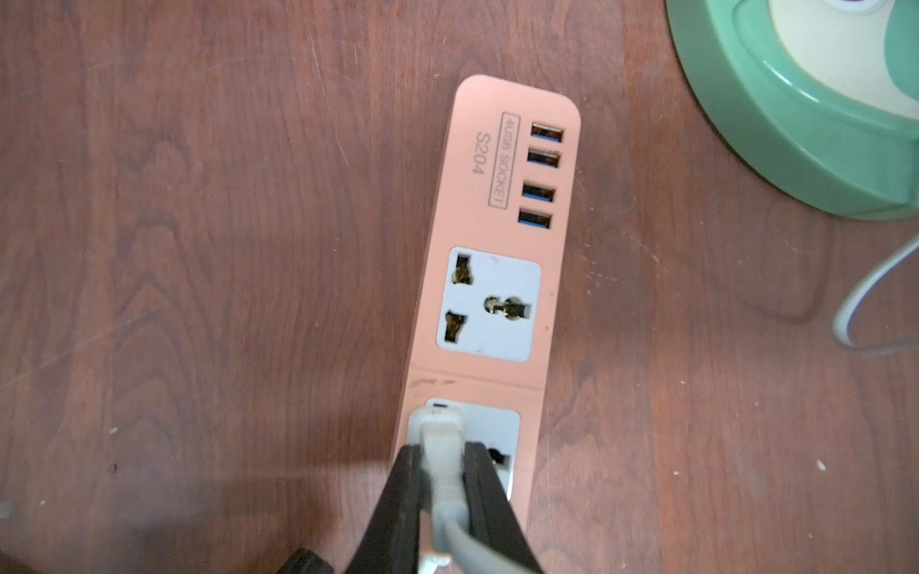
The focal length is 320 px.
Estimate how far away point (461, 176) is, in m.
0.11
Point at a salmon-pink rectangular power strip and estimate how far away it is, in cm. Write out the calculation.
Location: (496, 248)
Opposite edges: (421, 287), (555, 308)
Span in the image = sqrt((555 - 421)^2 + (308 - 287)^2) = 136 px
Actual span ≈ 4.5 cm
Distance = focal length * actual span / span in the image = 320 * 4.5 / 136 = 10.6 cm
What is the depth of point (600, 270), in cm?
15.5
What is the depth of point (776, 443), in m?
0.16
